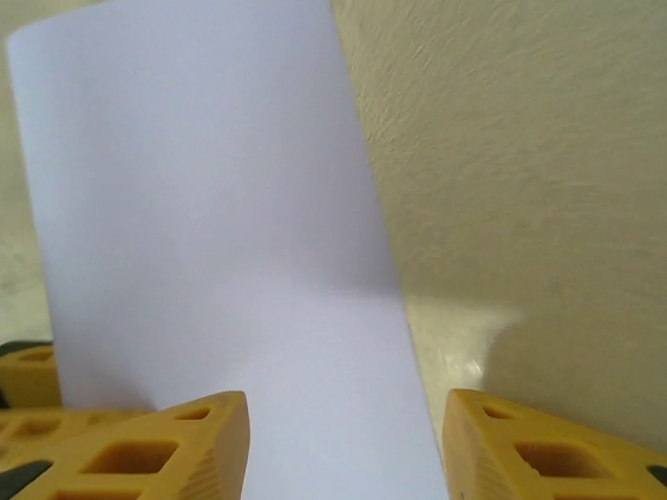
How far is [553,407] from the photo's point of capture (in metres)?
0.087

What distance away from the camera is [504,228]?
8.2cm

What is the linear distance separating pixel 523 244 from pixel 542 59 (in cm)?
3.0

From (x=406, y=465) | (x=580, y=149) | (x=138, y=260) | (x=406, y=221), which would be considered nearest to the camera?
(x=580, y=149)

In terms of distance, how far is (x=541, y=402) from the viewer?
0.088 metres

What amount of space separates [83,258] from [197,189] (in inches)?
2.24

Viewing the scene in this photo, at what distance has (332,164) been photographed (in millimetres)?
103

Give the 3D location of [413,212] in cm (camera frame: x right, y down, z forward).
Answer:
(1.6, -0.8, 9.4)

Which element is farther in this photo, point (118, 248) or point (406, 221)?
point (118, 248)

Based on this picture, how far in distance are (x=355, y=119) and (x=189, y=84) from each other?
0.052 metres

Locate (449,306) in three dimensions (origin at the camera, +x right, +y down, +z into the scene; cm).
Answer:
(2.4, 1.2, 9.6)

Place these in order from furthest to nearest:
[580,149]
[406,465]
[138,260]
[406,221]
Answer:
1. [138,260]
2. [406,465]
3. [406,221]
4. [580,149]

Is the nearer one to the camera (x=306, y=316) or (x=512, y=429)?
(x=512, y=429)

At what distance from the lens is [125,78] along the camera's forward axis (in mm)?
134

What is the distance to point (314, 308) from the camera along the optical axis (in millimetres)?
119

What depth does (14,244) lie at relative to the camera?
1.019 feet

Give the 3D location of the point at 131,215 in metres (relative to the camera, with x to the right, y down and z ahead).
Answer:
(-0.062, -0.011, 0.145)

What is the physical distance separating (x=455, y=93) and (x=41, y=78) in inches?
5.55

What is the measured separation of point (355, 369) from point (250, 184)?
0.054m

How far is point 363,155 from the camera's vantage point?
9.8 centimetres

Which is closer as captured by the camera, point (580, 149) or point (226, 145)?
point (580, 149)

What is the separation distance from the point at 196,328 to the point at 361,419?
5.7 centimetres

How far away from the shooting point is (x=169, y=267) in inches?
5.60
